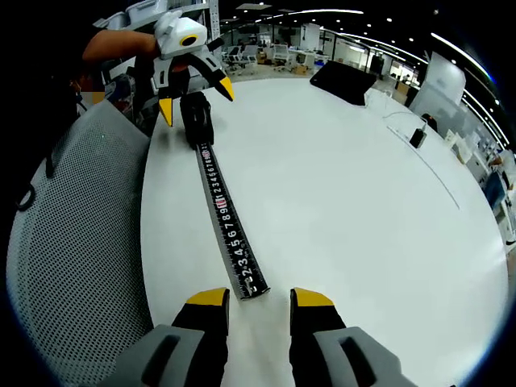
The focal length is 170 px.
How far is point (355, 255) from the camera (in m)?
0.152
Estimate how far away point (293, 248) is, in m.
0.159
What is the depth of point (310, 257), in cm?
15.3
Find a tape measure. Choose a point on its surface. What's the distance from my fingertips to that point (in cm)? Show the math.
Where the fingertips would meet: at (264, 282), depth ≈ 12.5 cm
Tape measure: at (247, 280), depth ≈ 13.0 cm
Forward = object depth − fingertip depth = 13.0 − 12.5 = 0.5 cm
Right of the fingertips ≈ -1.4 cm
Down from the fingertips ≈ 0.0 cm
Distance = √(forward² + right² + down²) = √(0.5² + (-1.4)² + 0.0²) = 1.5 cm
